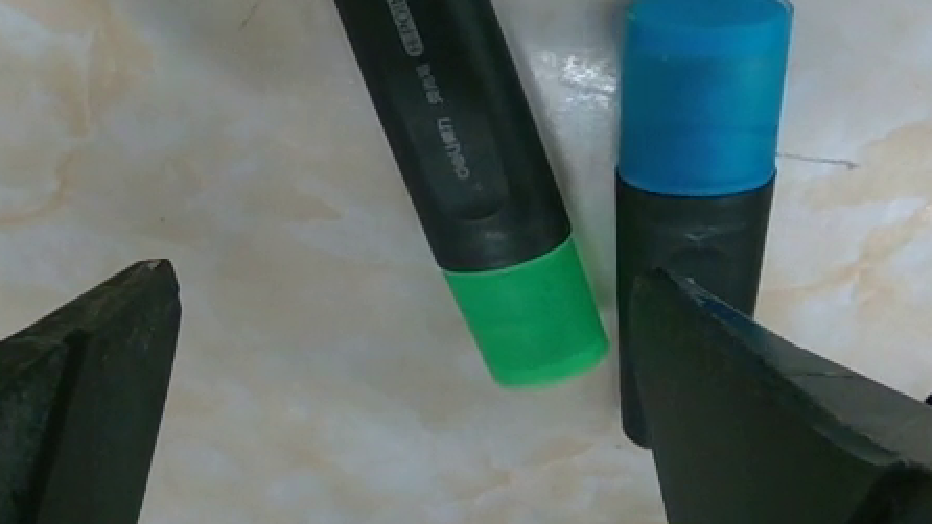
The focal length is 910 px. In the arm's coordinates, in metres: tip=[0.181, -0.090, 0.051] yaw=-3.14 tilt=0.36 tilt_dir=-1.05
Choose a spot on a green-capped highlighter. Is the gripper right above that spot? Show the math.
Green-capped highlighter: at (448, 124)
Spot straight below the gripper: (421, 212)
Error right in the image ≈ 0.005 m
Error up in the image ≈ 0.019 m
Image right, in the arm's axes = (cos(yaw), sin(yaw)) = (cos(-3.14), sin(-3.14)) = (-1.000, -0.002)
Image up, in the arm's axes = (-sin(yaw), cos(yaw)) = (0.002, -1.000)
Move = error right * image right + error up * image up = 0.005 * (-1.000, -0.002) + 0.019 * (0.002, -1.000) = (-0.005, -0.019) m
New position = tip + move = (0.181, -0.090) + (-0.005, -0.019) = (0.176, -0.109) m
Distance to move = sqrt((-0.005)^2 + (-0.019)^2) = 0.01965 m
Lined up (within 0.02 m)? 0.01965 < 0.02, so yes
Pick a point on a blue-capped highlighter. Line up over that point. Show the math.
Blue-capped highlighter: at (699, 145)
Spot straight below the gripper: (421, 212)
Error right in the image ≈ 0.047 m
Error up in the image ≈ 0.019 m
Image right, in the arm's axes = (cos(yaw), sin(yaw)) = (cos(-3.14), sin(-3.14)) = (-1.000, -0.002)
Image up, in the arm's axes = (-sin(yaw), cos(yaw)) = (0.002, -1.000)
Move = error right * image right + error up * image up = 0.047 * (-1.000, -0.002) + 0.019 * (0.002, -1.000) = (-0.047, -0.019) m
New position = tip + move = (0.181, -0.090) + (-0.047, -0.019) = (0.134, -0.109) m
Distance to move = sqrt((-0.047)^2 + (-0.019)^2) = 0.051 m
Lined up already (within 0.02 m)? 0.051 >= 0.02, so no
